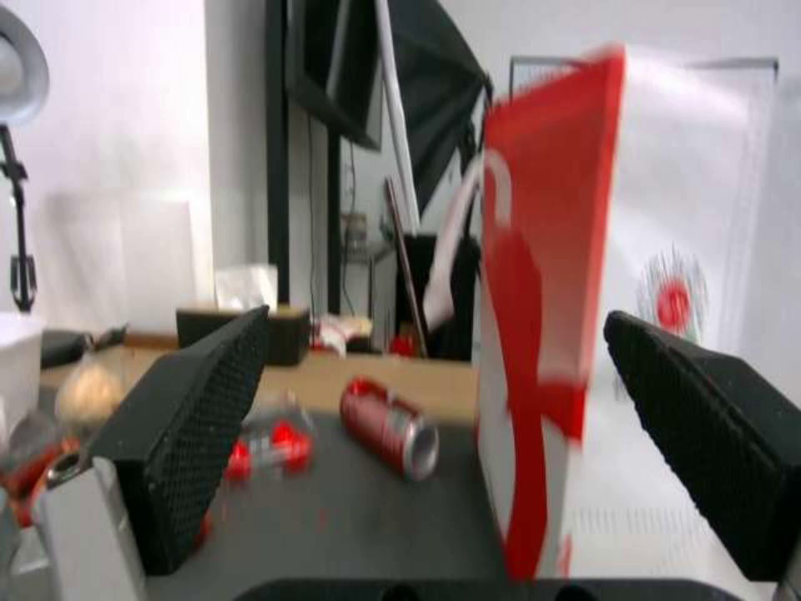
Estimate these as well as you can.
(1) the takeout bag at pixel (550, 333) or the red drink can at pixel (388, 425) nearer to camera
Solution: takeout bag
